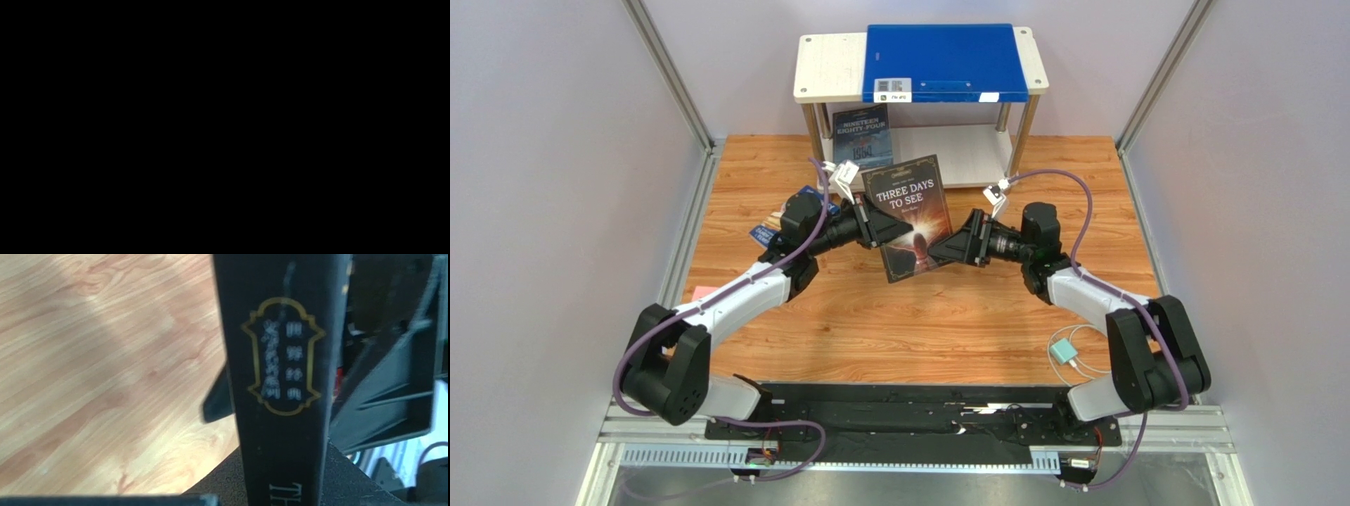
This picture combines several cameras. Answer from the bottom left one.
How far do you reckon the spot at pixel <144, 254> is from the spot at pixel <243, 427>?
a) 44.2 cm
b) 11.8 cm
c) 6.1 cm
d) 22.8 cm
a)
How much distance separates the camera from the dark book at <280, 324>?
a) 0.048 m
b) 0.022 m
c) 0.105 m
a)
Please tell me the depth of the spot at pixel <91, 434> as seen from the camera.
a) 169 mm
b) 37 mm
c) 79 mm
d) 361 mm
d)
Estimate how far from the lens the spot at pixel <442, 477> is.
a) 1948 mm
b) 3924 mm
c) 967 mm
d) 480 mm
d)
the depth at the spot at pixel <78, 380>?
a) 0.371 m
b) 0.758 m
a)
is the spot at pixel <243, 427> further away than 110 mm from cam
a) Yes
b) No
b)
